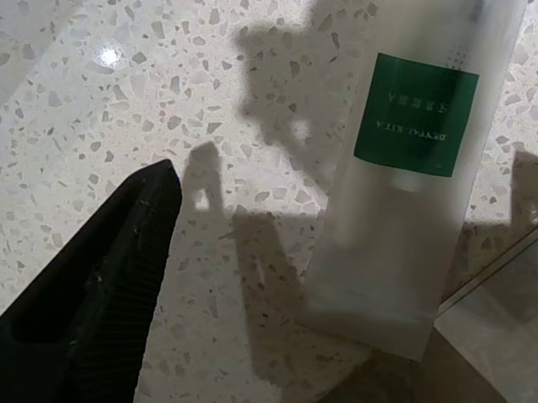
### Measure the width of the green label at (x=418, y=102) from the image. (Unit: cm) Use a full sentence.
Edge to edge, the green label at (x=418, y=102) spans 2.7 centimeters.

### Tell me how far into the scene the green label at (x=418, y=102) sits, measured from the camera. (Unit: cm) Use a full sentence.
The green label at (x=418, y=102) has a depth from the camera of 14.5 centimeters.

